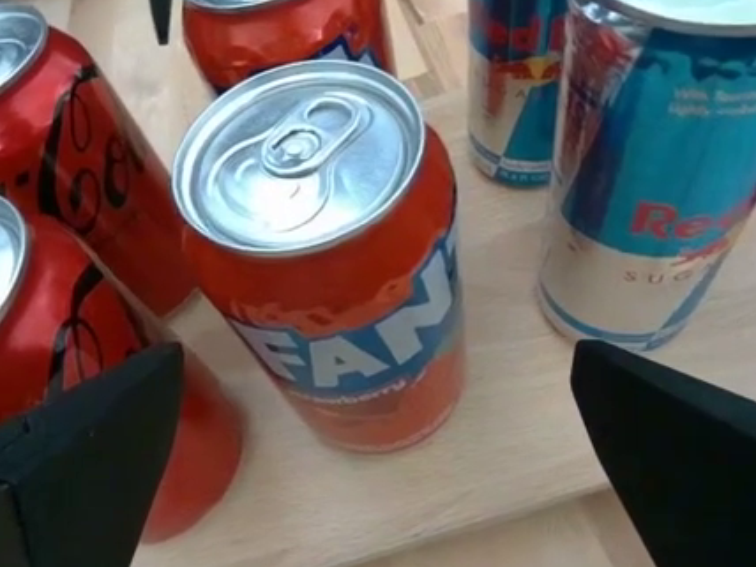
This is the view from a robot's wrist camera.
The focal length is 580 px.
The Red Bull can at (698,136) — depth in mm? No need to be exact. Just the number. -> 116
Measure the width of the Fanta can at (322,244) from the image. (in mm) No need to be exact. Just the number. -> 58
